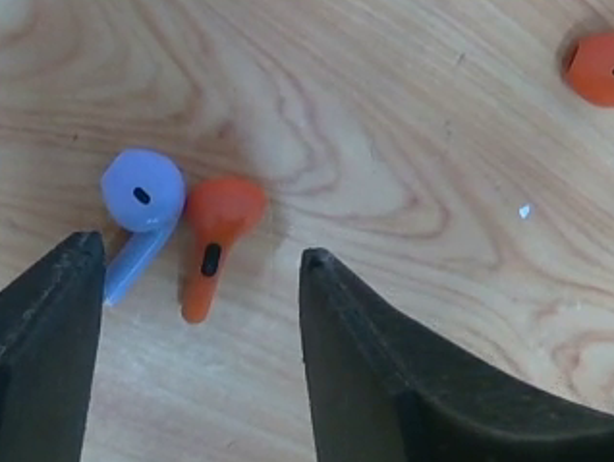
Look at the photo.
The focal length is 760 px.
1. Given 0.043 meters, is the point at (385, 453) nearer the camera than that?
No.
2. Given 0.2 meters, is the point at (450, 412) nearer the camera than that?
Yes.
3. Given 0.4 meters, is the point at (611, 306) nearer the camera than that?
Yes.
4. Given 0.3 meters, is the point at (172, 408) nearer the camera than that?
Yes.
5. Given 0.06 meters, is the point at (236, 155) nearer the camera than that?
No.
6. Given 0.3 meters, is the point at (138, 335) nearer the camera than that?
Yes.
